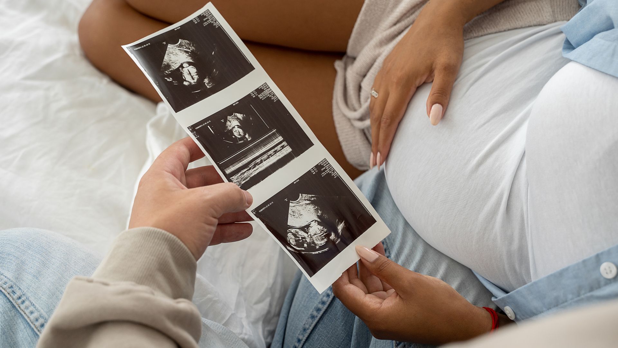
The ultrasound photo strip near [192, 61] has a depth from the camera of 502mm.
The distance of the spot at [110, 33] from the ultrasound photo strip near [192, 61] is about 282mm.
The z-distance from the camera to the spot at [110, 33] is 702mm.
